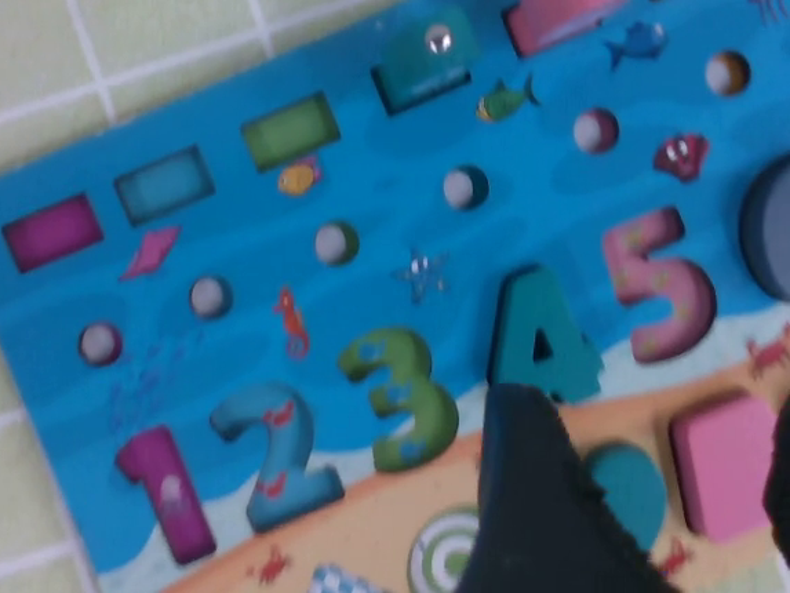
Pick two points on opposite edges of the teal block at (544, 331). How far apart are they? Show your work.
True size ≈ 2.5 cm
Edges: (497, 325), (587, 338)
Size in pixels = √((587 − 497)² + (338 − 325)²) = 91 px
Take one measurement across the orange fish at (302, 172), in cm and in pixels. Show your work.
True size ≈ 1.3 cm
Edges: (281, 192), (316, 161)
Size in pixels = √((316 − 281)² + (192 − 161)²) = 47 px
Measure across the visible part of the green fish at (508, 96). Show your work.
True size ≈ 1.6 cm
Edges: (478, 108), (532, 87)
Size in pixels = √((532 − 478)² + (108 − 87)²) = 58 px
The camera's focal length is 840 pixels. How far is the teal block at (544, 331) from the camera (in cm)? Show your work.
Distance from the camera = focal length × true size / size in pixels = 840 × 2.5 / 91 = 23.1 cm
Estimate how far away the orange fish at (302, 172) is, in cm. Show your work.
Distance from the camera = focal length × true size / size in pixels = 840 × 1.3 / 47 = 23.2 cm
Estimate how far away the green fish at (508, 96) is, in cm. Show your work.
Distance from the camera = focal length × true size / size in pixels = 840 × 1.6 / 58 = 23.2 cm
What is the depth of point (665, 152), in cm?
23.5
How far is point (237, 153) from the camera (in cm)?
23.3
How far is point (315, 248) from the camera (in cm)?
23.4
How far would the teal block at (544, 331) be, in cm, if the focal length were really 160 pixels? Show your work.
Distance from the camera = focal length × true size / size in pixels = 160 × 2.5 / 91 = 4.4 cm
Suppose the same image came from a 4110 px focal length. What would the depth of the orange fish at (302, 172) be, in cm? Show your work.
Distance from the camera = focal length × true size / size in pixels = 4110 × 1.3 / 47 = 113.7 cm
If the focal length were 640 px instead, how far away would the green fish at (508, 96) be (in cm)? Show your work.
Distance from the camera = focal length × true size / size in pixels = 640 × 1.6 / 58 = 17.7 cm
